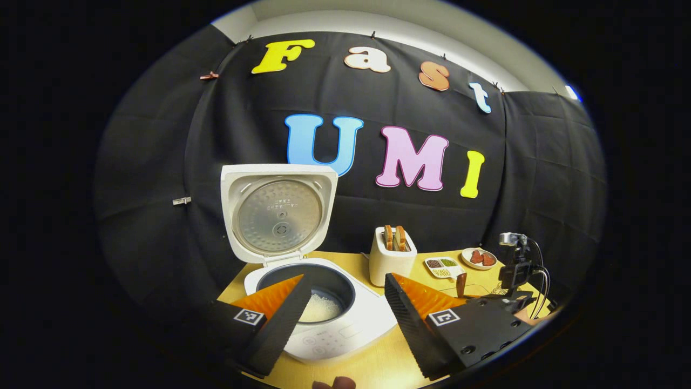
Camera-to-surface at 395,193 range (m)? Tell me briefly. -> It's about 0.753 meters away.
What's the spatial distance between the white rice cooker located at 324,324 and the surface at 347,161 (m)? Tell me briefly. -> Roughly 0.634 meters in a straight line.
Which of these is closer to the viewer: the white rice cooker located at 324,324 or the surface at 463,134? Tell me briefly. -> That would be the white rice cooker located at 324,324.
distance camera the surface at 433,81
Give it in m. Tell me briefly. -> 0.641 meters from the camera.
What's the distance from my viewpoint to the surface at 295,186 (m)? Tell me briefly. -> Around 0.329 meters.
Which is farther away in this picture, the surface at 289,223 or the surface at 370,75? Tell me briefly. -> The surface at 370,75 is deeper.
